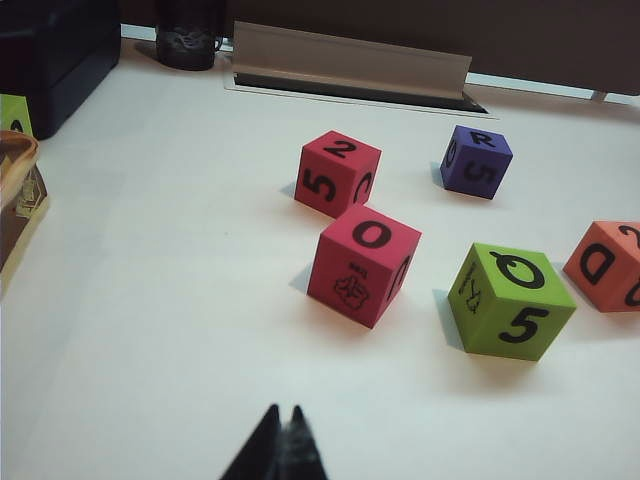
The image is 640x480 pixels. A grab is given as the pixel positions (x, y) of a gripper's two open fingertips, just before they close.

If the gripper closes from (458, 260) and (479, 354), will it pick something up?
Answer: Yes

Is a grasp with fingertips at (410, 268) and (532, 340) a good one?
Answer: No

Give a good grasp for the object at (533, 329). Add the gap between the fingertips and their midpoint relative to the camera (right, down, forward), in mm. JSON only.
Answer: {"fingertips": [[439, 286], [568, 332]], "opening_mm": 85, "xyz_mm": [113, 44, 298]}

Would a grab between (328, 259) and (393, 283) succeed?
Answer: No

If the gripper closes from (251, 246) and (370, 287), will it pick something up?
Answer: No

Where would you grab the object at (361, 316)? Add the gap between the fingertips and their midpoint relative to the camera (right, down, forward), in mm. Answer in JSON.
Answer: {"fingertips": [[298, 249], [425, 294]], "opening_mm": 89, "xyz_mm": [21, 20, 300]}

